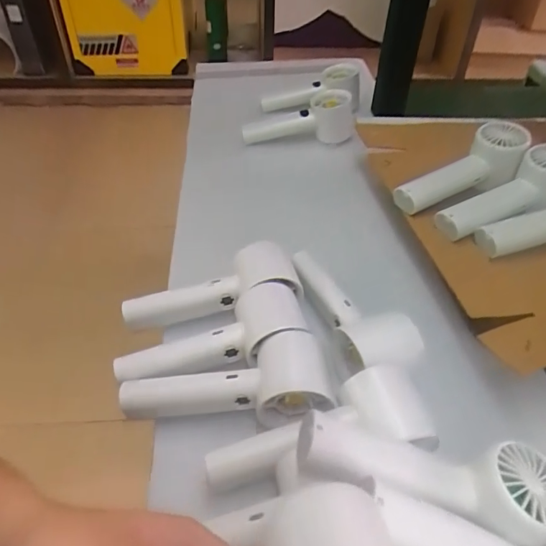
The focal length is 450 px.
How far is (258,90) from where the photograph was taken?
0.914m

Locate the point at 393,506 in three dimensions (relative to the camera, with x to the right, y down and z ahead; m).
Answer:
(0.063, 0.123, 0.239)

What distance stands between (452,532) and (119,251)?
1927 mm

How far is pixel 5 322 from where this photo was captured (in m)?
2.173

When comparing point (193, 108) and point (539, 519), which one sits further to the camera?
point (193, 108)

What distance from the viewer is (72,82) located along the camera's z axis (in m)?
2.108

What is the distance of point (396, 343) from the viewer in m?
0.346

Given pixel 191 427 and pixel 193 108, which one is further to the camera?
pixel 193 108

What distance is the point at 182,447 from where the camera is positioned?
35.8cm

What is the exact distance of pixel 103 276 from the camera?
2078mm

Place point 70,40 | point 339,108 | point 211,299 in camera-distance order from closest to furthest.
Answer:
point 211,299 → point 339,108 → point 70,40

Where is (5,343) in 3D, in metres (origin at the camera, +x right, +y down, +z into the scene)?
(-1.300, 0.344, 2.209)

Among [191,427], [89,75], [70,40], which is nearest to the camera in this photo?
[191,427]

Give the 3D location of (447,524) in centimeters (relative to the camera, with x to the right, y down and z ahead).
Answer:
(9.3, 13.4, 24.2)

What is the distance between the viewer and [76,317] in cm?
219.0

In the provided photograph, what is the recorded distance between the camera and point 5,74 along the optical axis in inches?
78.27

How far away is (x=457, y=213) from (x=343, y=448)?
282 mm

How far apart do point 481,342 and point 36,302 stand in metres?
2.211

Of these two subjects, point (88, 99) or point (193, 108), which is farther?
point (88, 99)

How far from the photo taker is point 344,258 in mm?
512

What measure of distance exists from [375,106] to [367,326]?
535 mm

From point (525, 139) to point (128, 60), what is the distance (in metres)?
2.107

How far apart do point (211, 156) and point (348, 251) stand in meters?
0.304
